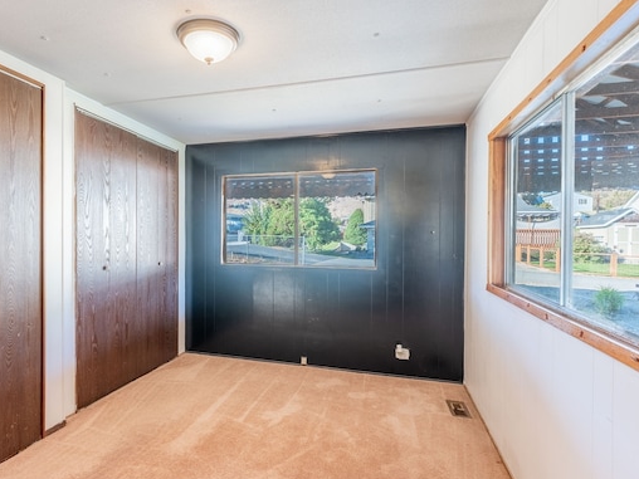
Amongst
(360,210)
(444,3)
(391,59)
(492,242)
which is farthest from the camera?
(360,210)

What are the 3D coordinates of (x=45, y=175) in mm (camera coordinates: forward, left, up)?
(2175, 1958, 457)

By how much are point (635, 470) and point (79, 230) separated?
335cm

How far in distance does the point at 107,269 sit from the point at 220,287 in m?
1.32

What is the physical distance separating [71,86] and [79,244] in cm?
124

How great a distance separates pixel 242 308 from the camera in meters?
3.80

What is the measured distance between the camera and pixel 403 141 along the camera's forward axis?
11.3ft

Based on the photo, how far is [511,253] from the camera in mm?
2413

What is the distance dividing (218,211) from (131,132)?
1.24 metres

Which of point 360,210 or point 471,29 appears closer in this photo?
point 471,29

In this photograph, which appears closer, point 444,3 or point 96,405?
point 444,3

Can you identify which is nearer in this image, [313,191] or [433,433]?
[433,433]

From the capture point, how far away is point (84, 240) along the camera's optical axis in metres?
2.56

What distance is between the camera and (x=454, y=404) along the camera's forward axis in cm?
286

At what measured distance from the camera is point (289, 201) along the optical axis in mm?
3742

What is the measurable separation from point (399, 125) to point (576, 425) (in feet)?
9.05

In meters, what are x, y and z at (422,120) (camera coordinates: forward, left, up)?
(3.21, -0.97, 1.15)

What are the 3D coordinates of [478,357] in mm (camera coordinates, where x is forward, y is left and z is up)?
(2818, -1321, -996)

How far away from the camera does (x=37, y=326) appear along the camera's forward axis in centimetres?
213

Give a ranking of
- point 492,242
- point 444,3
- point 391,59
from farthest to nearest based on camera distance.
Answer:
point 492,242 → point 391,59 → point 444,3

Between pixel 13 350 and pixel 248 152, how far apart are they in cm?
278

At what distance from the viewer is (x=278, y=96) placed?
103 inches

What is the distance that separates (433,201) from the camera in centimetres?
340
